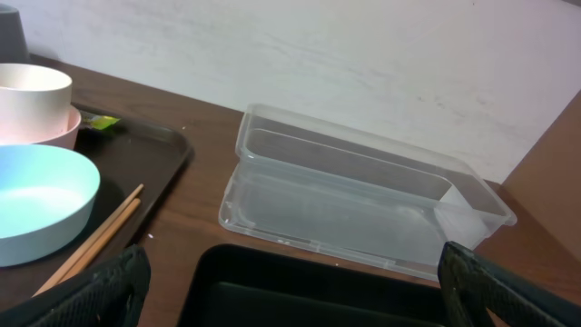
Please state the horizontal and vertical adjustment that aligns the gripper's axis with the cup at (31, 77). Left 282 mm, up 23 mm
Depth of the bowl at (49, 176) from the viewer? 291 mm
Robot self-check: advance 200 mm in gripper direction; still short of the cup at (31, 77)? Yes
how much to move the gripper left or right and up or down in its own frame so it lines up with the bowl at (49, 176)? Left 239 mm, down 63 mm
